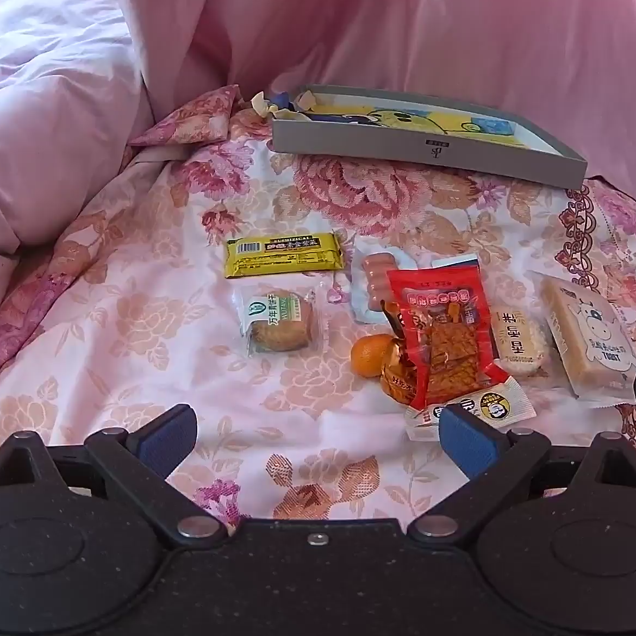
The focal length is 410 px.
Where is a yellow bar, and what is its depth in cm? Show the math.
Pixel: (284, 255)
Opposite edges: (225, 258), (340, 249)
Apparent size = √((340 - 225)² + (258 - 249)²) = 115 px
Real size ≈ 11.0 cm
Depth = focal length · real size / apparent size = 410 · 11.0 / 115 = 39.2 cm
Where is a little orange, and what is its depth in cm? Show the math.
Pixel: (371, 353)
Opposite edges: (359, 376), (378, 334)
Apparent size = √((378 - 359)² + (376 - 334)²) = 46 px
Real size ≈ 3.3 cm
Depth = focal length · real size / apparent size = 410 · 3.3 / 46 = 29.4 cm
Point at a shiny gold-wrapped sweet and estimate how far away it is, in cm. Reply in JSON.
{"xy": [396, 372], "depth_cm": 27.2}
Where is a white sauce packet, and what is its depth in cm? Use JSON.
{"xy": [488, 407], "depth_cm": 23.3}
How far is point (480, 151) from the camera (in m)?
0.364
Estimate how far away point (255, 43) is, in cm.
47.7
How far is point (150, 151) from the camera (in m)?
0.424
